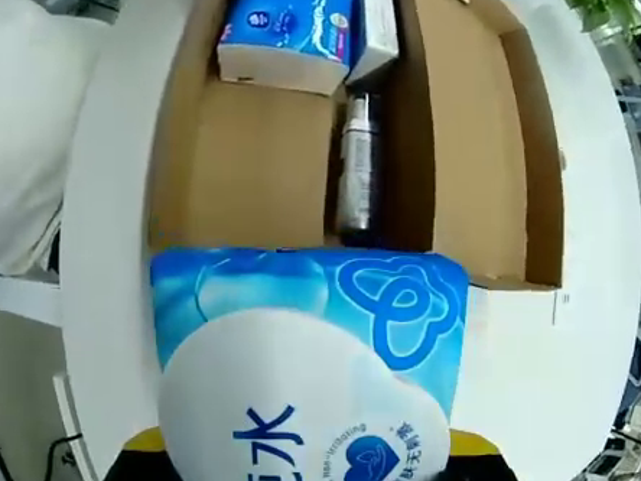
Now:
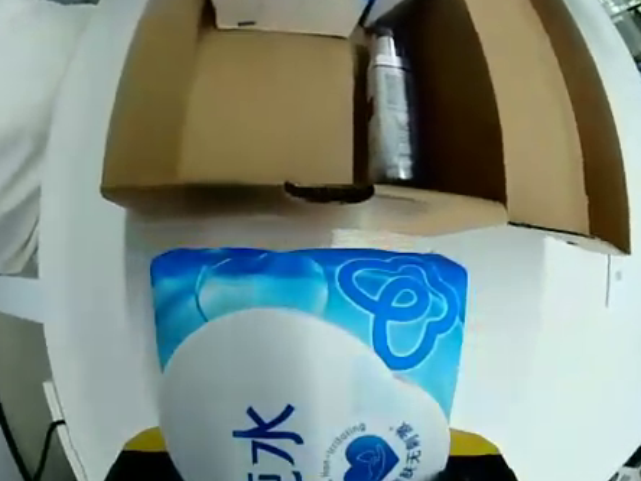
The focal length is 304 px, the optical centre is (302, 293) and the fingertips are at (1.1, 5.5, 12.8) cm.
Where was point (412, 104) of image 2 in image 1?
[375, 165]
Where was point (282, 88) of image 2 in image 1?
[271, 144]
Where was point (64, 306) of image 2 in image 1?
[79, 311]
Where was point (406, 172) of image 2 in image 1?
[364, 223]
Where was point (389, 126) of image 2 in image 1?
[353, 185]
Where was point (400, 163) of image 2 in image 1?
[360, 216]
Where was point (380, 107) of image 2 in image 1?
[349, 168]
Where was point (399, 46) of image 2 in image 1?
[371, 110]
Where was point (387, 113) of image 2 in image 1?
[354, 174]
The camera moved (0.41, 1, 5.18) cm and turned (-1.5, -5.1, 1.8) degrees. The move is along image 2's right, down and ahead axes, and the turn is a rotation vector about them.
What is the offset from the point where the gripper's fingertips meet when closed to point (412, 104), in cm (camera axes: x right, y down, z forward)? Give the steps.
Same point in image 1: (375, 165)
Lens distortion: too large to triangulate
Depth by eye: about 14.6 cm
Right of the camera: about 6.4 cm
Down from the camera: about -11.1 cm
From the fingertips = (right, down, depth) - fingertips = (6.4, -11.1, 14.6) - (1.1, 5.5, 12.8) = (5.3, -16.6, 1.8) cm
Between the fingers? no
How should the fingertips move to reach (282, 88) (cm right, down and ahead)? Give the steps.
Same point in image 1: (271, 144)
Lens distortion: too large to triangulate
Depth by eye: about 16.4 cm
Right of the camera: about -1.3 cm
Down from the camera: about -13.2 cm
From the fingertips = (right, down, depth) - fingertips = (-1.3, -13.2, 16.4) - (1.1, 5.5, 12.8) = (-2.4, -18.7, 3.6) cm
Between the fingers? no
